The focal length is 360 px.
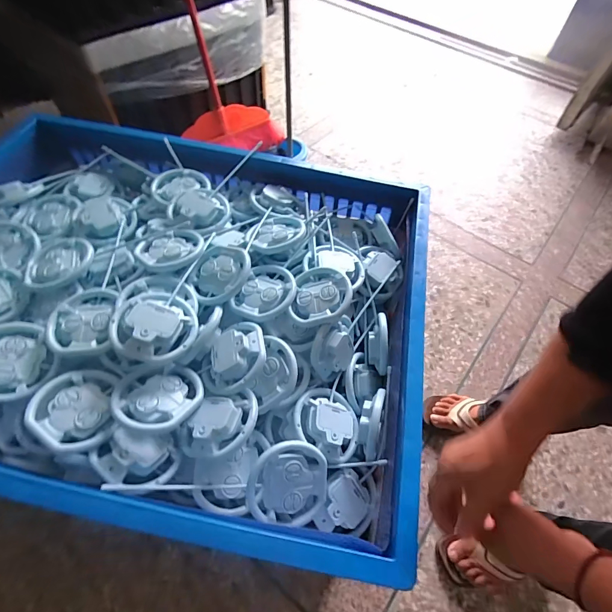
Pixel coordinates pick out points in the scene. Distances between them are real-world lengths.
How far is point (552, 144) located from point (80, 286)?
1.918 m

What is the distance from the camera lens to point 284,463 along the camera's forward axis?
467 mm

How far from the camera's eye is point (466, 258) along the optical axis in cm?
123.8

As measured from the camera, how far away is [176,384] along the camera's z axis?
1.626 feet

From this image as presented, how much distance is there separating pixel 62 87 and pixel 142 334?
120.1cm

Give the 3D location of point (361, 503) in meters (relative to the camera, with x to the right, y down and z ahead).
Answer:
(0.077, 0.268, 0.493)

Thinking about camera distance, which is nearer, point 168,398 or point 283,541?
point 283,541

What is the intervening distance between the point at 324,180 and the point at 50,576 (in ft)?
3.074

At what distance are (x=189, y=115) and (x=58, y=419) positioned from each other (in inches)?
44.92

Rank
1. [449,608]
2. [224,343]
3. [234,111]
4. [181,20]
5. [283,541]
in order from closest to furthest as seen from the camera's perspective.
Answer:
1. [283,541]
2. [224,343]
3. [449,608]
4. [181,20]
5. [234,111]

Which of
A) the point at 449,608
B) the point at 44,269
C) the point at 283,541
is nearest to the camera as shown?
the point at 283,541

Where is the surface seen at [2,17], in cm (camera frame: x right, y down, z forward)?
(-90.2, -86.2, 108.4)

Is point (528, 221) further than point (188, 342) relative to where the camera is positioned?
Yes

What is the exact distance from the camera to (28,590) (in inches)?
27.62

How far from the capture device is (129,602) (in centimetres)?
70.2

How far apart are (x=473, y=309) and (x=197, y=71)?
3.904 ft

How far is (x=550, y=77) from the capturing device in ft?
5.930

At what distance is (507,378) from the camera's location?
3.283 ft

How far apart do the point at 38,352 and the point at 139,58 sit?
0.944 meters

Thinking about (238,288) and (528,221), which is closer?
(238,288)

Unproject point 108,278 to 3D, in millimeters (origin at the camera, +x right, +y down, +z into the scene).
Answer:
(-318, -45, 595)

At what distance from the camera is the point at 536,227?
131.7cm

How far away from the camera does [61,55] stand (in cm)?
105.2
